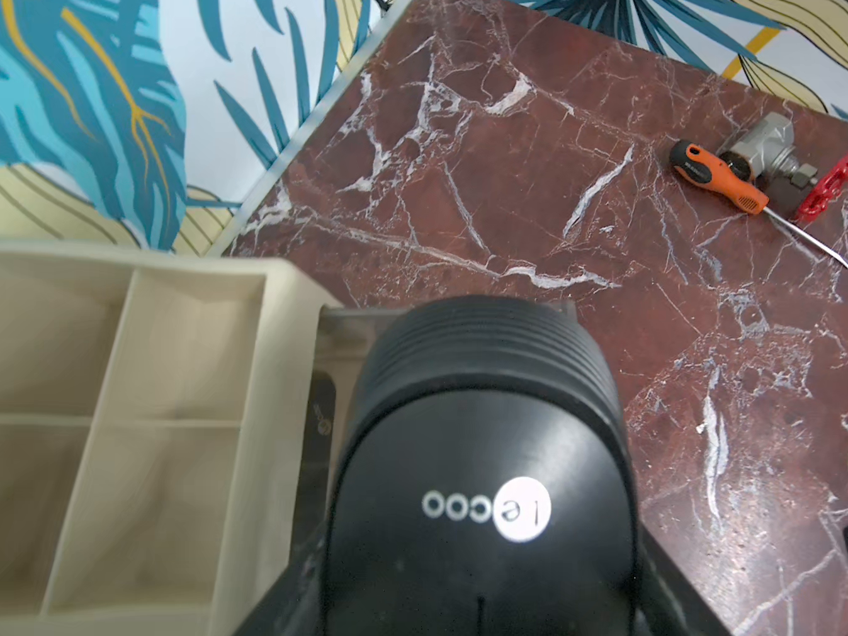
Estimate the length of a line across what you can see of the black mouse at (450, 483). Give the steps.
True size ≈ 5.2 cm
Edges: (331, 483), (634, 483)
Apparent size = 634 - 331 = 303 px
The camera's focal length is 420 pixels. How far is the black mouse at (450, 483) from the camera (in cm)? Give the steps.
Depth = focal length × true size / apparent size = 420 × 5.2 / 303 = 7.2 cm
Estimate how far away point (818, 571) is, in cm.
33.1
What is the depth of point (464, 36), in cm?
54.2
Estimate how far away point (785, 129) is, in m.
0.412
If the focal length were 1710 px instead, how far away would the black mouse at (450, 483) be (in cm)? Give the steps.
Depth = focal length × true size / apparent size = 1710 × 5.2 / 303 = 29.3 cm
